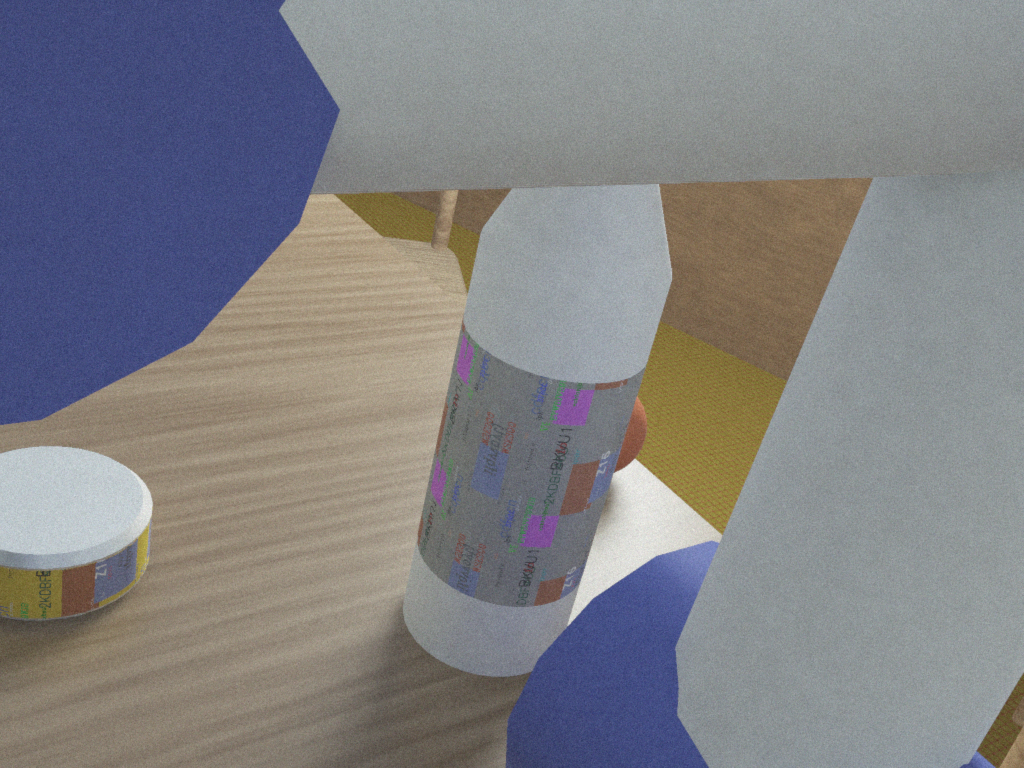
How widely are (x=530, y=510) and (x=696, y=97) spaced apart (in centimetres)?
29.7

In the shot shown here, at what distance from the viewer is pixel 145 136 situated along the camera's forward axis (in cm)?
15.1

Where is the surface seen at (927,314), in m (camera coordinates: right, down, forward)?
(0.086, -0.014, 0.239)

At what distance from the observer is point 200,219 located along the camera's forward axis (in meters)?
0.162

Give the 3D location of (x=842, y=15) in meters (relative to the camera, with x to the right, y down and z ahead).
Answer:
(0.050, -0.056, 0.174)

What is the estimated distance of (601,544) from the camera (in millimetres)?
604

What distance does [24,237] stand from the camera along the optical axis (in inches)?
5.86

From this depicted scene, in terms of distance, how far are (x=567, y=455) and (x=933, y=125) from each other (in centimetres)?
26.7

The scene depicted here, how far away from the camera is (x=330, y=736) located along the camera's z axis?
1.490ft

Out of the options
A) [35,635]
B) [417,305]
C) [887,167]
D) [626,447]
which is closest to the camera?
[887,167]

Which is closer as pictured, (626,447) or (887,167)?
(887,167)

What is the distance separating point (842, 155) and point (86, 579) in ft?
1.227

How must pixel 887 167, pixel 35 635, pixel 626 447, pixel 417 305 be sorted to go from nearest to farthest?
pixel 887 167, pixel 35 635, pixel 626 447, pixel 417 305

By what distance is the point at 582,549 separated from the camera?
487 millimetres

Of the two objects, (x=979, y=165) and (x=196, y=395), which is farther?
(x=196, y=395)

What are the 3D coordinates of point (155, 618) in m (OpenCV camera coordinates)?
(-0.152, 0.100, 0.490)

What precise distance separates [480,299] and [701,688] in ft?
0.612

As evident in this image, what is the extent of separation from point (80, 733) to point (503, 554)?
0.174 metres

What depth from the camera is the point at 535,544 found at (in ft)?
1.535

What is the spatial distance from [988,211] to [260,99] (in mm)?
147

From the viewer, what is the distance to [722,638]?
293 mm

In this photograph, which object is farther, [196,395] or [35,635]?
[196,395]

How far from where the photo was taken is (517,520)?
46.1 cm
